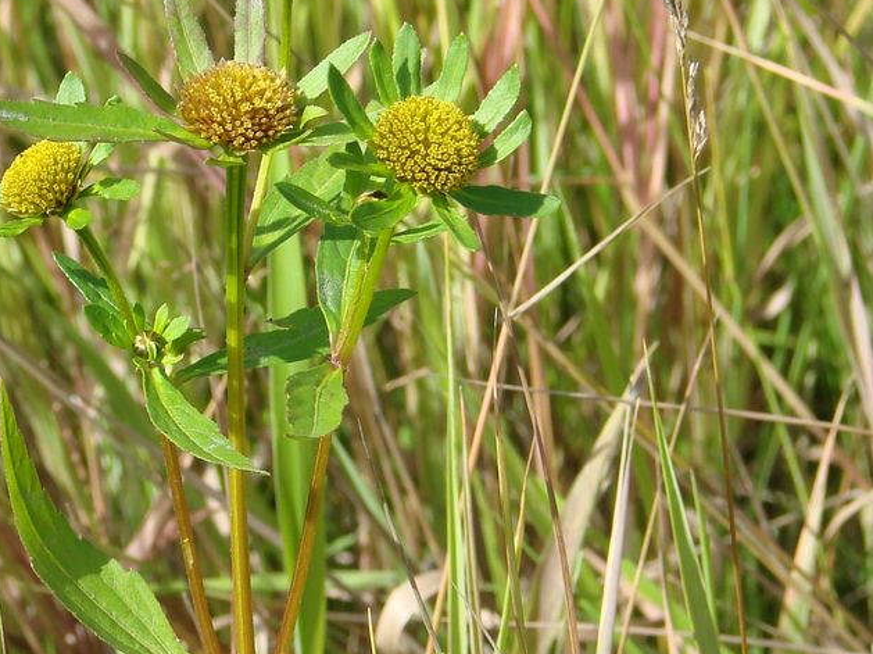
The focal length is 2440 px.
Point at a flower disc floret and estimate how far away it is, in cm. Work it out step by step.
Position in the image: (239, 106)
Edges: (176, 103), (296, 107)
Apparent size = sqrt((296 - 176)^2 + (107 - 103)^2) = 120 px
Actual size ≈ 1.5 cm
Depth = focal length * actual size / apparent size = 2440 * 1.5 / 120 = 30.5 cm
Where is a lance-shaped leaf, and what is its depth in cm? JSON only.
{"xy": [89, 571], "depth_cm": 34.3}
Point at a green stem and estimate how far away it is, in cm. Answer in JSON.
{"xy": [238, 428], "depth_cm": 32.6}
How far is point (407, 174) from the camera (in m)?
0.31
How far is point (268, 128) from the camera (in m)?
0.31
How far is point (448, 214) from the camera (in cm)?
31.2
